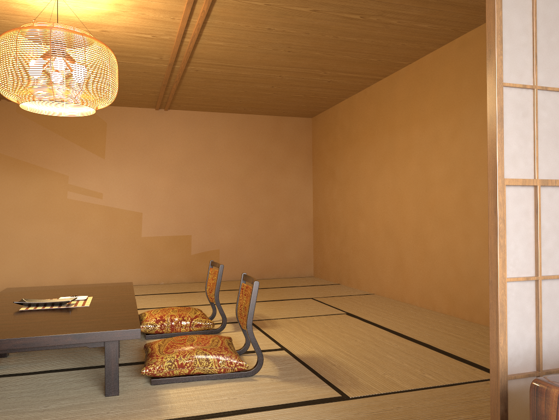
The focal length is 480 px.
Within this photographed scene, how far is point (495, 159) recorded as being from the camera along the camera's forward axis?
144 cm

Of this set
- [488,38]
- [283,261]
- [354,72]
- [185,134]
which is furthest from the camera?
[283,261]

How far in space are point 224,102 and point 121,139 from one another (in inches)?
60.6

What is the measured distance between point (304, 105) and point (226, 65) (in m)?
2.02

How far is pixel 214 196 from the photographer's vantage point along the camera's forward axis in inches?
282

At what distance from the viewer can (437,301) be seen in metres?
4.64

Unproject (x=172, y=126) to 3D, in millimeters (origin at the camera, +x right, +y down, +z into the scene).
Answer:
(-1538, -1347, 6976)

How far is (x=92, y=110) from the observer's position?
11.7 ft

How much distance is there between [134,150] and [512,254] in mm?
5395

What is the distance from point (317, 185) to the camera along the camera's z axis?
744 cm

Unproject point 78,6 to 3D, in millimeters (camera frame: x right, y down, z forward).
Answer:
(-1496, -1589, 3610)

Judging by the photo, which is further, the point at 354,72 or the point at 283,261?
the point at 283,261

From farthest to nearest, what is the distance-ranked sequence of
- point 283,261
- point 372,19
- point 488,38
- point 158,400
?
point 283,261
point 372,19
point 158,400
point 488,38

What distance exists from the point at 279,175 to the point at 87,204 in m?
2.80

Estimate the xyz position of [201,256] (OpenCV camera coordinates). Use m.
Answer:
(-1.15, 0.54, 7.09)

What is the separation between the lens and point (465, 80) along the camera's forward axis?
4226 mm

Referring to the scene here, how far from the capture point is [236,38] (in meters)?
4.28

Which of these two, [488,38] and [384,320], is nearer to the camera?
[488,38]

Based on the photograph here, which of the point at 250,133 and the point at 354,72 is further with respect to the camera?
the point at 250,133

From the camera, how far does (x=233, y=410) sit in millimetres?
2276

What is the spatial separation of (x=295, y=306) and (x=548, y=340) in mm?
2739

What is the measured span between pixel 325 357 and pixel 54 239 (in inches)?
187

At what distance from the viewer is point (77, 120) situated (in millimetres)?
6587
